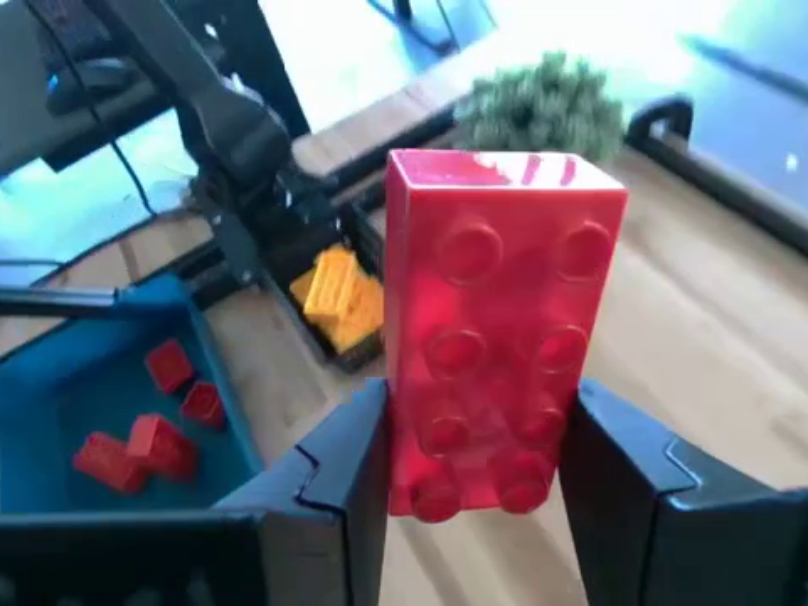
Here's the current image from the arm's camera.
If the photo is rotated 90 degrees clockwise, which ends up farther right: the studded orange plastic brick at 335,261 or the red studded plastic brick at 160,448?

the studded orange plastic brick

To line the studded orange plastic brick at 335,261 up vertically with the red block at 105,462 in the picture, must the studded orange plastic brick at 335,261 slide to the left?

yes

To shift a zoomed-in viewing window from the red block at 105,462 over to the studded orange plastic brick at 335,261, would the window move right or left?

right

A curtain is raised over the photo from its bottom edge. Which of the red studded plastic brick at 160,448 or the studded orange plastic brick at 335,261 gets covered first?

the red studded plastic brick

